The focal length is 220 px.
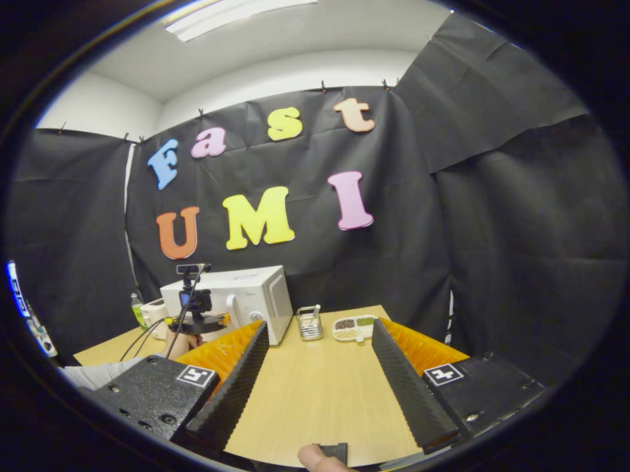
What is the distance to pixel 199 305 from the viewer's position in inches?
17.37

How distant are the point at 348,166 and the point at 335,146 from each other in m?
0.135

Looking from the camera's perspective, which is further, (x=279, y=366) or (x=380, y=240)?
(x=380, y=240)

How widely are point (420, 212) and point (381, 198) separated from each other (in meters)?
0.200

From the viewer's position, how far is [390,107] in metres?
0.911

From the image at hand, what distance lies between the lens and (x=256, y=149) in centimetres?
99.1

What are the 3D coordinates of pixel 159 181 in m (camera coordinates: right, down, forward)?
(-0.924, -0.372, 0.965)

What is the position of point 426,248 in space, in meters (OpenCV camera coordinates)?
(0.522, 0.062, 0.885)

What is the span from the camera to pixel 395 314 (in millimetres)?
911

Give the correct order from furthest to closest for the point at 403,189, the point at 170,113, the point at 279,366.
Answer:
the point at 170,113 → the point at 403,189 → the point at 279,366

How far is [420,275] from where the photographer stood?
2.929 ft

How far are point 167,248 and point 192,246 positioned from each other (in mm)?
171

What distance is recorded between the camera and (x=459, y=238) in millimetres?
768

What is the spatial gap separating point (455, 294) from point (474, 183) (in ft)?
1.943

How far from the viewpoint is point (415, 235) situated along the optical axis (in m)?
0.895

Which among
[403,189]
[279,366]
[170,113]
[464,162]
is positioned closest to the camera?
[279,366]

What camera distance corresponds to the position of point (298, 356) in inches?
20.46

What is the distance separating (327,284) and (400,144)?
0.865 meters

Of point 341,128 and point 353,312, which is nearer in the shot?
point 353,312

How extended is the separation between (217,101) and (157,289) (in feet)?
4.978

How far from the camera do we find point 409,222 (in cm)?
90.2

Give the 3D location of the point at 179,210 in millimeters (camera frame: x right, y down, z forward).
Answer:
(-744, -161, 979)
